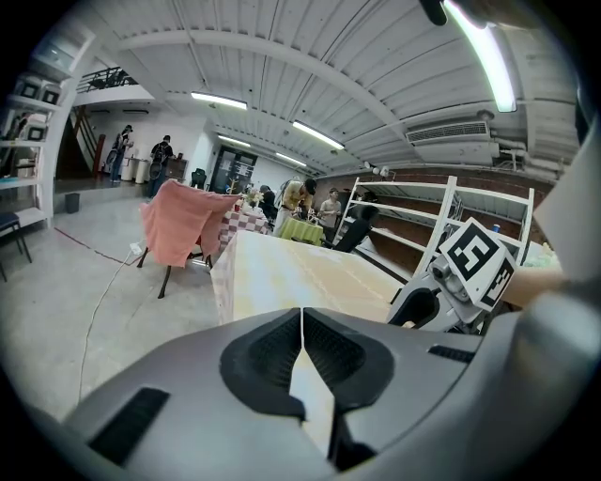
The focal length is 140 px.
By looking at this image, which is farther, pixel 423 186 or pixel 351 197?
pixel 351 197

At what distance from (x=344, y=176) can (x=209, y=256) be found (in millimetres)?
4589

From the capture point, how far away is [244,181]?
4.665 m

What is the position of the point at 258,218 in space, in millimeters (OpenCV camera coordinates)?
(-441, -225, 1453)

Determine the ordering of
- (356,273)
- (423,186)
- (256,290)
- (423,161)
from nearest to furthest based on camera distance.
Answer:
1. (256,290)
2. (356,273)
3. (423,186)
4. (423,161)

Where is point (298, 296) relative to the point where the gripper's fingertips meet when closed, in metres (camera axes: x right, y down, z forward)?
(-0.012, 0.042, 0.118)

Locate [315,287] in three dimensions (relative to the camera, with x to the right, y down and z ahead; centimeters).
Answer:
(3.0, 9.6, 27.7)

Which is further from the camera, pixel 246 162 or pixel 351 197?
pixel 246 162

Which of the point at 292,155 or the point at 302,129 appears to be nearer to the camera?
the point at 302,129

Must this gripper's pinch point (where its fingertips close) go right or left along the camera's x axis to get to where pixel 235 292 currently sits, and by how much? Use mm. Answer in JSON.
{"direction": "left", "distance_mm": 100}

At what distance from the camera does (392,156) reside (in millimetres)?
2750

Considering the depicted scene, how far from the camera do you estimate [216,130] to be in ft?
11.629

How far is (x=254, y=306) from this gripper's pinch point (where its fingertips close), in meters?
0.098

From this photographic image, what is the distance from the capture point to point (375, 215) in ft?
3.759

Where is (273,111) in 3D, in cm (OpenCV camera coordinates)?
(-62.6, -302.9, 262.6)

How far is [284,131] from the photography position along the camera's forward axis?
11.073 feet

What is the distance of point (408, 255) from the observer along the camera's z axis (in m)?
2.125

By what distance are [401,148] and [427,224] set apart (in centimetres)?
177.0

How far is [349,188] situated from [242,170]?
12.203 ft

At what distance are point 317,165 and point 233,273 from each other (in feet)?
17.655

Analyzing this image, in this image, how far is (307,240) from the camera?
2075 millimetres

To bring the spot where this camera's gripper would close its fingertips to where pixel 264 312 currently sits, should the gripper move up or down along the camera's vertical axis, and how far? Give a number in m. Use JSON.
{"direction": "down", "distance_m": 0.041}

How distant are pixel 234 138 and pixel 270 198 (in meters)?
2.680

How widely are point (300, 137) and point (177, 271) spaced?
4206 millimetres

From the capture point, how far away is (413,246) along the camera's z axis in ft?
5.211

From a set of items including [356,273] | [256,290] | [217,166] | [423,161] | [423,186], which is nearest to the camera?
[256,290]

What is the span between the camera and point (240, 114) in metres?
2.818
